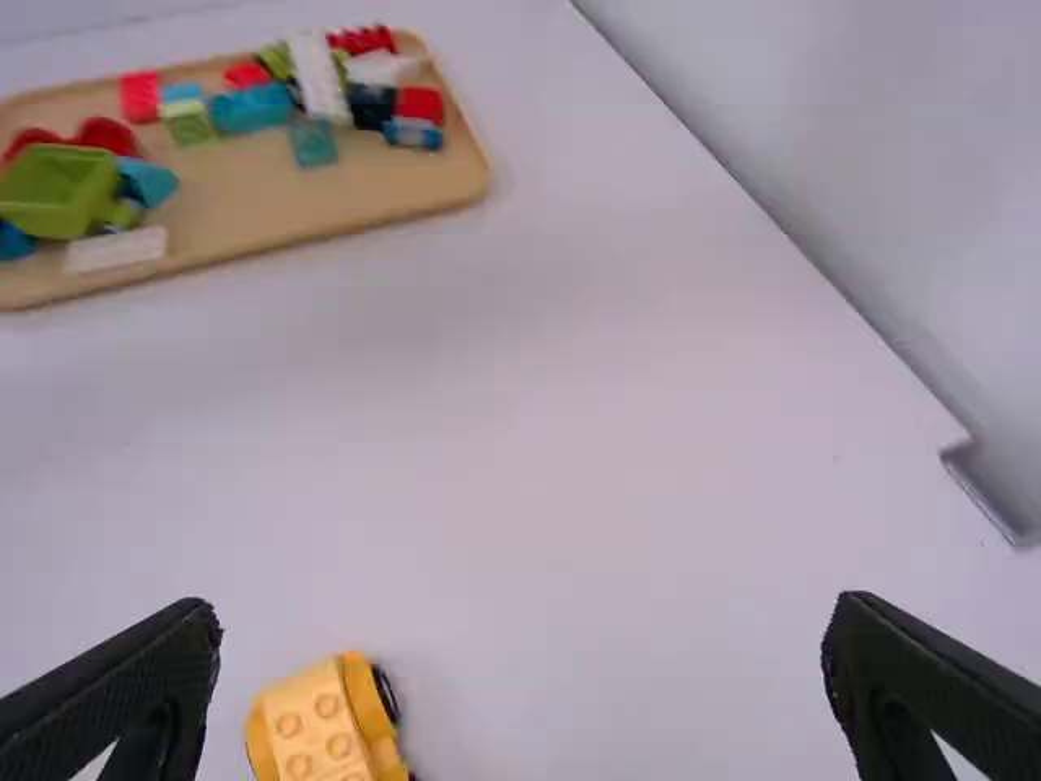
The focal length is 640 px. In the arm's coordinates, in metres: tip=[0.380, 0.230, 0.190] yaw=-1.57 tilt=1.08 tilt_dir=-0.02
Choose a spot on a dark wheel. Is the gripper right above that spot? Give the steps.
Dark wheel: at (387, 698)
Going straight down, the gripper lands at: (518, 779)
Error right in the image ≈ -0.058 m
Error up in the image ≈ 0.030 m
Image right, in the arm's axes = (cos(yaw), sin(yaw)) = (cos(-1.57), sin(-1.57)) = (0.001, -1.000)
Image up, in the arm's axes = (-sin(yaw), cos(yaw)) = (1.000, 0.001)
Move = error right × image right + error up × image up = -0.058 × (0.001, -1.000) + 0.030 × (1.000, 0.001) = (0.030, 0.058) m
Goal = tip + move = (0.380, 0.230) + (0.030, 0.058) = (0.410, 0.288) m
Length of the move = √(0.030² + 0.058²) = 0.065 m
Lined up (within 0.02 m)? 0.065 ≥ 0.02, so no
